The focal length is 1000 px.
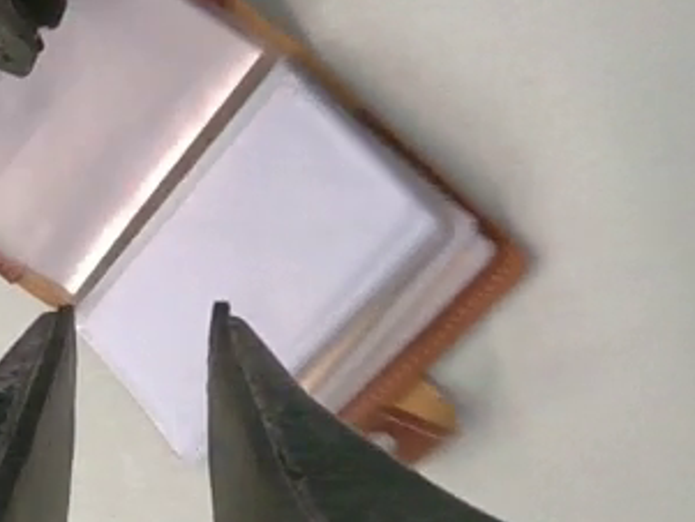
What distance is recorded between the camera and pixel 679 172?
24.4 cm

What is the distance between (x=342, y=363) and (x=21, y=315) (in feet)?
0.355

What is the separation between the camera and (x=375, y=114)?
259 millimetres

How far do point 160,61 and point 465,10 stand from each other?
7.6cm

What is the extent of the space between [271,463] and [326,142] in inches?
6.28

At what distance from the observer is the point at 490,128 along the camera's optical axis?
0.253 meters

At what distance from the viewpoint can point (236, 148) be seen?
252mm

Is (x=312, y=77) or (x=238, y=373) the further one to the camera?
(x=312, y=77)

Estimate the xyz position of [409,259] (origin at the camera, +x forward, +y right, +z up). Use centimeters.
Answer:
(24.5, 1.4, 0.0)

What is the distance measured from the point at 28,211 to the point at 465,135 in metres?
0.118

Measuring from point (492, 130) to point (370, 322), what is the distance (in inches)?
2.18

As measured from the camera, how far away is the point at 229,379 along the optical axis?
4.93 inches

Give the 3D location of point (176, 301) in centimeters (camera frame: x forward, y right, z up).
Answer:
(26.3, -4.6, -1.1)

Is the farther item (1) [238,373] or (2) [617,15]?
(2) [617,15]

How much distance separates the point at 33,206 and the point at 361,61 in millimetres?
97

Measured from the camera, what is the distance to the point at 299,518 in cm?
7.9

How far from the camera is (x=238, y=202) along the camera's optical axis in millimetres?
253

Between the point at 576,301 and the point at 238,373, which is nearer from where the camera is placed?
the point at 238,373

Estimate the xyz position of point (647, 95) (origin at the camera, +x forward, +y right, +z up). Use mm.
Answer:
(243, 67, 38)

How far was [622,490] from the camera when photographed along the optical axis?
0.260 meters

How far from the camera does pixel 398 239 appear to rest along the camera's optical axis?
0.244m
